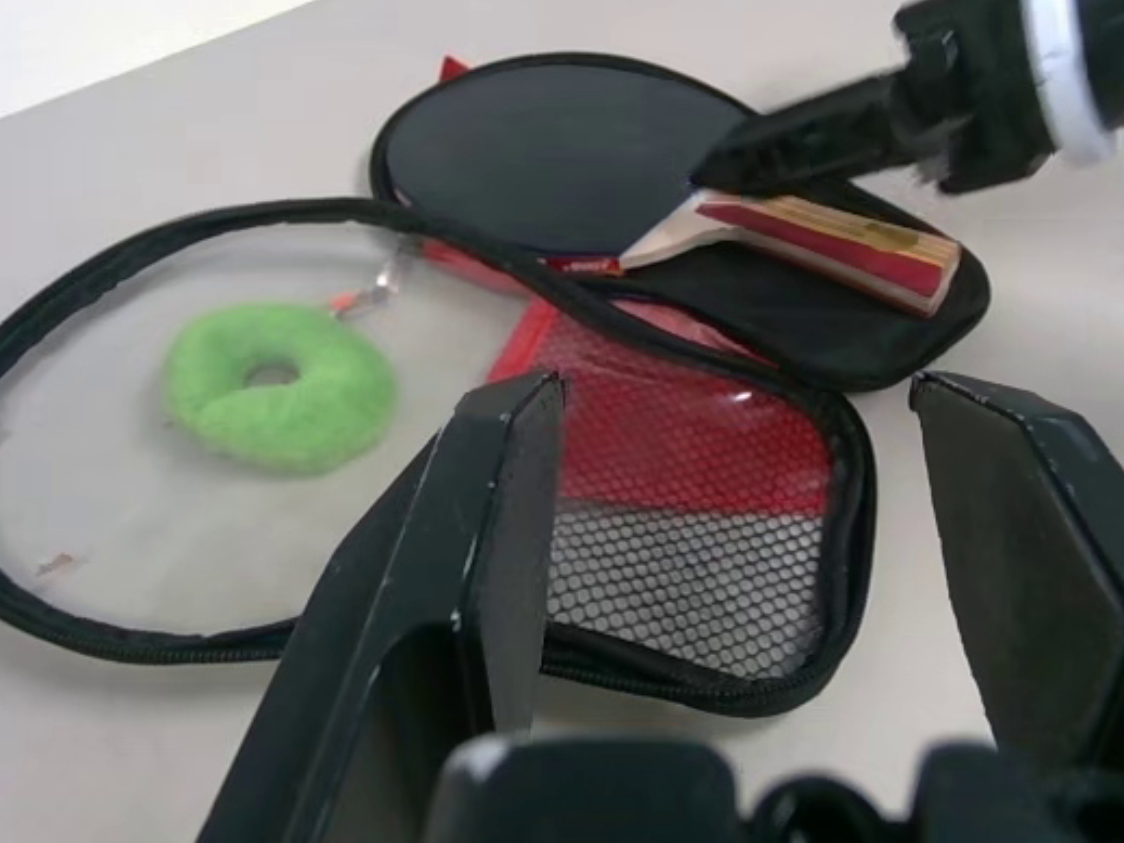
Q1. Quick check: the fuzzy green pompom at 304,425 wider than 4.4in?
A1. No

